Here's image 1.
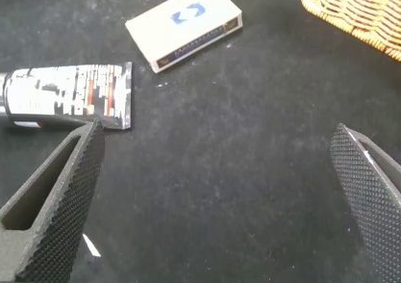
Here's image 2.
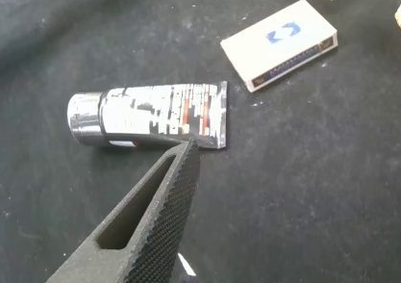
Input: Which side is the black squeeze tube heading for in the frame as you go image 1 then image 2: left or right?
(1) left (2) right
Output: 2
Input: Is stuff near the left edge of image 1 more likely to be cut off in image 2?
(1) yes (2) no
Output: 2
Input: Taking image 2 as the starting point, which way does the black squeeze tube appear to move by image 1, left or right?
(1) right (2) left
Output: 2
